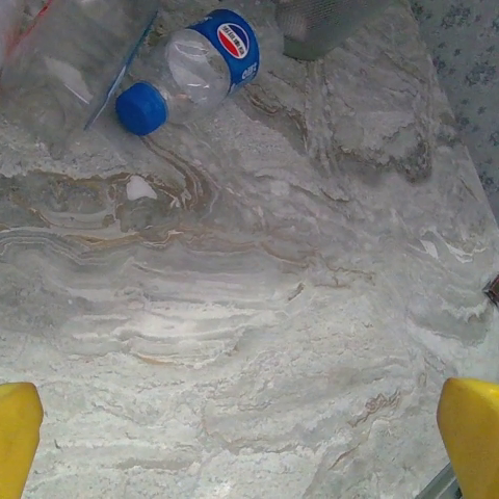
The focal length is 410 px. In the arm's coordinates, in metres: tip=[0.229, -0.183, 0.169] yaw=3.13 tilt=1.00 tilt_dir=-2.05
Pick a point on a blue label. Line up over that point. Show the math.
Blue label: pixel (222, 26)
Going straight down, the gripper lands at: (64, 413)
Gap right in the image ≈ 0.050 m
Gap up in the image ≈ 0.254 m
Image right, in the arm's axes = (cos(yaw), sin(yaw)) = (cos(3.13), sin(3.13)) = (-1.000, 0.012)
Image up, in the arm's axes = (-sin(yaw), cos(yaw)) = (-0.012, -1.000)
Move = gap right · image right + gap up · image up = 0.050 · (-1.000, 0.012) + 0.254 · (-0.012, -1.000) = (-0.053, -0.253) m
New position = tip + move = (0.229, -0.183) + (-0.053, -0.253) = (0.176, -0.436) m
Length of the move = √((-0.053)² + (-0.253)²) = 0.258 m
Lined up before the move (within 0.02 m)? 0.258 ≥ 0.02, so no
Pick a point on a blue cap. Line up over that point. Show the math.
Blue cap: pixel (141, 111)
Going straight down, the gripper lands at: (64, 413)
Gap right in the image ≈ 0.010 m
Gap up in the image ≈ 0.177 m
Image right, in the arm's axes = (cos(yaw), sin(yaw)) = (cos(3.13), sin(3.13)) = (-1.000, 0.012)
Image up, in the arm's axes = (-sin(yaw), cos(yaw)) = (-0.012, -1.000)
Move = gap right · image right + gap up · image up = 0.010 · (-1.000, 0.012) + 0.177 · (-0.012, -1.000) = (-0.012, -0.177) m
New position = tip + move = (0.229, -0.183) + (-0.012, -0.177) = (0.217, -0.360) m
Length of the move = √((-0.012)² + (-0.177)²) = 0.177 m
Lined up before the move (within 0.02 m)? 0.177 ≥ 0.02, so no
